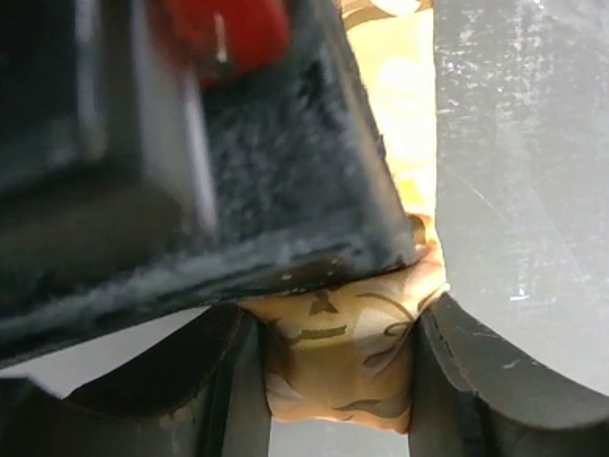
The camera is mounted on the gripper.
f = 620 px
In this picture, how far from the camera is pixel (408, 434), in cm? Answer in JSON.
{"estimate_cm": 13.2}
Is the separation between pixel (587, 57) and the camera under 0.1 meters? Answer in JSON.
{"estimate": false}
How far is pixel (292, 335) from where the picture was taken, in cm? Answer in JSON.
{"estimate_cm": 11.9}
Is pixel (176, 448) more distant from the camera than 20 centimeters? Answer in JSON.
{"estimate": false}
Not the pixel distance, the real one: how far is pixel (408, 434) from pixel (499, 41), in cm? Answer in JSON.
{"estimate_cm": 8.8}
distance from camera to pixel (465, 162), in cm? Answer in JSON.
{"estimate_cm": 14.3}
